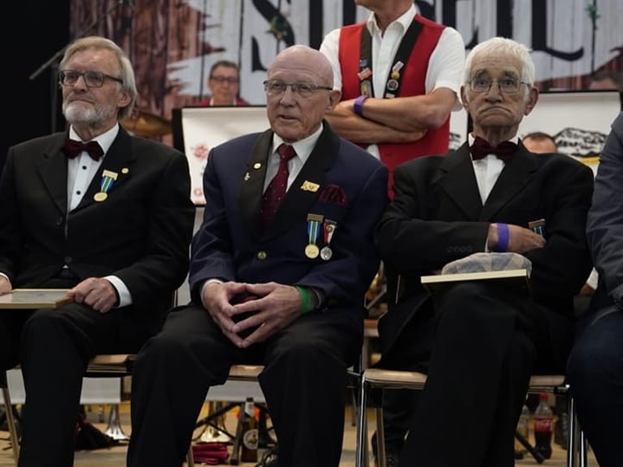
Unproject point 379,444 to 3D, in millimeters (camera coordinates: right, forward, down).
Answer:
(208, 7115, 643)

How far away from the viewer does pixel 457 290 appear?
655 centimetres

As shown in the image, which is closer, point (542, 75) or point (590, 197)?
point (590, 197)

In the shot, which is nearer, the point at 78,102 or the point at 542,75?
the point at 78,102

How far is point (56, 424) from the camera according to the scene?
6.93 metres

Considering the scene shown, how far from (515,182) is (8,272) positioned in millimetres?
1800

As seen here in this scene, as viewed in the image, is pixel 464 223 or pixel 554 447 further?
pixel 554 447

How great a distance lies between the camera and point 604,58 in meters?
15.6

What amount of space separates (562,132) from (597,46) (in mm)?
4706

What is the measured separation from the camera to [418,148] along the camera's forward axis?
911 centimetres

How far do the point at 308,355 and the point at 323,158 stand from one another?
1.28 m

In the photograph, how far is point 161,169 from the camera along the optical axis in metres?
8.23

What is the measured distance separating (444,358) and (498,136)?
1.61 m

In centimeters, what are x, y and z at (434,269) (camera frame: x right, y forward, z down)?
(38, 732, 11)

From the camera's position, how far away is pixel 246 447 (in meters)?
10.3

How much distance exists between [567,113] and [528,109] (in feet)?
10.2

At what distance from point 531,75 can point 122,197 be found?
1473mm

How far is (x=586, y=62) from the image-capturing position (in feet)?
51.4

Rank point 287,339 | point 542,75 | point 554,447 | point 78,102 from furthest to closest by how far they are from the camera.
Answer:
point 542,75, point 554,447, point 78,102, point 287,339

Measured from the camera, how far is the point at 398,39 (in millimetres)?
9234

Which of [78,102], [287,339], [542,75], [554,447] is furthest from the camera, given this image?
[542,75]

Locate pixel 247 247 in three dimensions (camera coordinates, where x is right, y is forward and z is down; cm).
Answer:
(-21, 764, 5)

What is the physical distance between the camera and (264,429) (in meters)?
10.9
